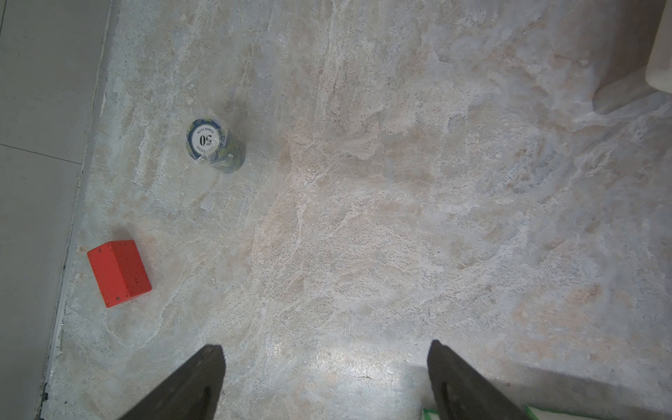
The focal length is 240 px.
Check whether the distance from the camera to the red block located at (118, 272) is below 50 centimetres. Answer: yes
What's the z-distance of point (492, 353) from the camera (cm)? Just the number. Answer: 23.9
Give an estimate of the distance between point (368, 228) and the red block located at (118, 272). Answer in cm. Just the number. Answer: 25.5
What's the z-distance of point (368, 228) from the camera (cm)? Just the number. Answer: 24.8
I'm wondering how far point (520, 256) is from point (492, 353). Answer in cm. Just the number. Answer: 9.7
